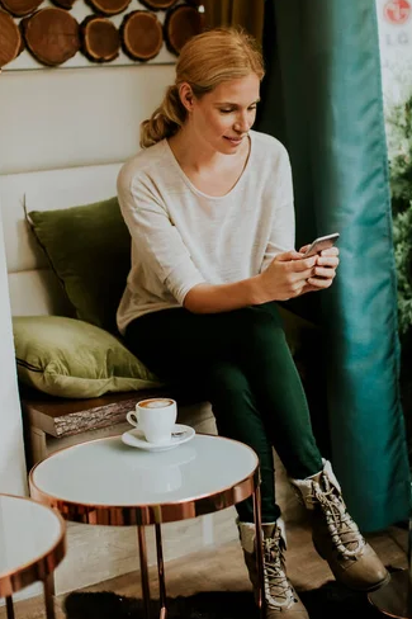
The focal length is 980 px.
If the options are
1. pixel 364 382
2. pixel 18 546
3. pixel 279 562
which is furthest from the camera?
pixel 364 382

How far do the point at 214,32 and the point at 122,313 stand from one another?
0.74 metres

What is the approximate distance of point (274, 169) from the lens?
7.97ft

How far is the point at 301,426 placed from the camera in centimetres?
213

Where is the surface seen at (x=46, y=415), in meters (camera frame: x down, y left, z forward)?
(0.24, 0.36, 2.22)

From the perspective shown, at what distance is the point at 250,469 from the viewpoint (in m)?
1.72

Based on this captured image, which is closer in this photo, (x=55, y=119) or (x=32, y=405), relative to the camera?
(x=32, y=405)

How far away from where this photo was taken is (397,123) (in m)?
2.57

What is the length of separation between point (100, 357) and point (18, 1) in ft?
3.60

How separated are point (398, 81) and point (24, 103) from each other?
1047 millimetres

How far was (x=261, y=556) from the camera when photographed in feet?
6.07

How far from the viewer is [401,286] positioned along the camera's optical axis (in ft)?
8.62

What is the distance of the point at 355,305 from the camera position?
95.5 inches

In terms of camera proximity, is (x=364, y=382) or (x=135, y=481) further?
(x=364, y=382)

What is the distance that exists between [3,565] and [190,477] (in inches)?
15.6

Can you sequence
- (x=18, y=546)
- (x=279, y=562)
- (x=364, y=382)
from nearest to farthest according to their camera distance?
(x=18, y=546), (x=279, y=562), (x=364, y=382)

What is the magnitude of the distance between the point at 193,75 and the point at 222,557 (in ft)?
3.84

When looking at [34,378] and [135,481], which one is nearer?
[135,481]

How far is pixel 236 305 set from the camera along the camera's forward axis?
87.5 inches

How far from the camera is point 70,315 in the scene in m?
2.81

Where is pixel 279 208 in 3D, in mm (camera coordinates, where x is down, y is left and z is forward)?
(-250, -182, 2417)

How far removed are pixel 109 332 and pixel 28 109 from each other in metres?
0.71

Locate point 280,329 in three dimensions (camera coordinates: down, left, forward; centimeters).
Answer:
(4, -17, 224)
